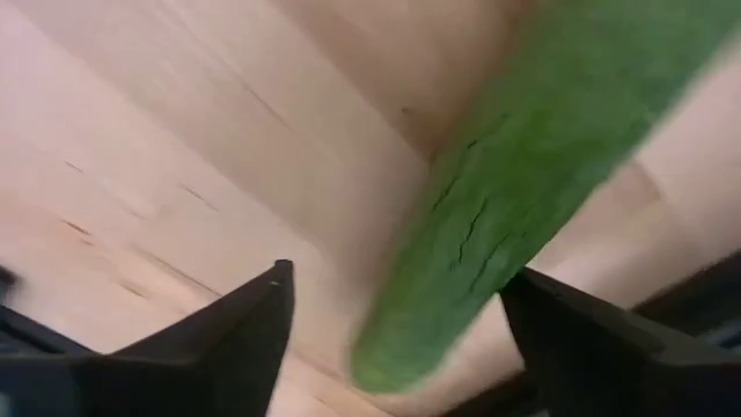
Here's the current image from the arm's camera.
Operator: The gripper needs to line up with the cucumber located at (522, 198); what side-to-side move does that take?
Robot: 2.6 centimetres right.
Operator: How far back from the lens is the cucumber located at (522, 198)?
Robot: ~8.8 centimetres.
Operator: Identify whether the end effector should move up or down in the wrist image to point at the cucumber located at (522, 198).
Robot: Up.
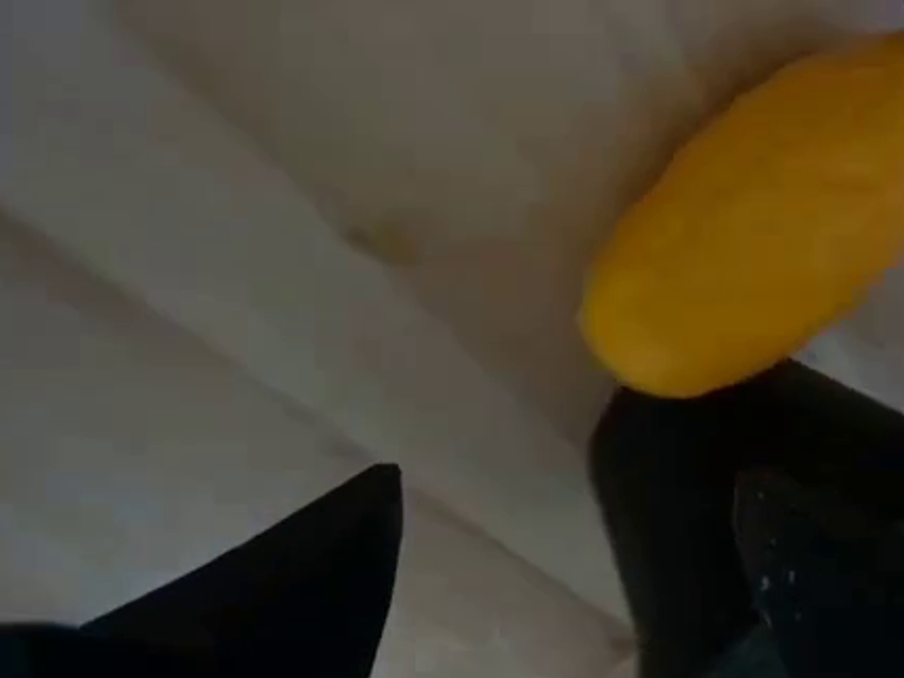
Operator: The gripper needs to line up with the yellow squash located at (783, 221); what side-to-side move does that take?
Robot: 4.8 centimetres right.
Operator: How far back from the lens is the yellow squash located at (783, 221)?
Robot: ~14.9 centimetres.
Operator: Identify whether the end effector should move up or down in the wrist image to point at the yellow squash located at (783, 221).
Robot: Up.
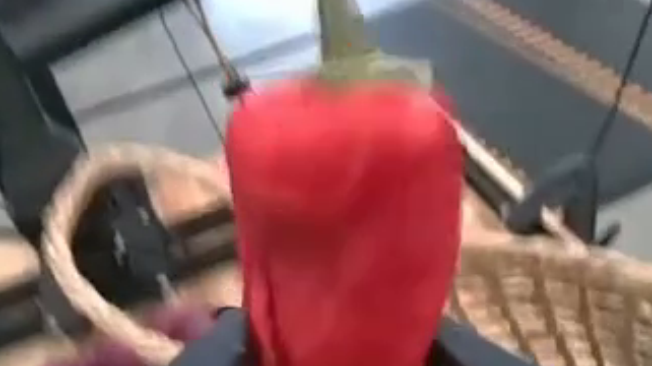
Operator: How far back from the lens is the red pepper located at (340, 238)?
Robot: ~7.7 centimetres.
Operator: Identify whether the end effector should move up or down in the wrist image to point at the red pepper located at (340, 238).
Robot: Up.
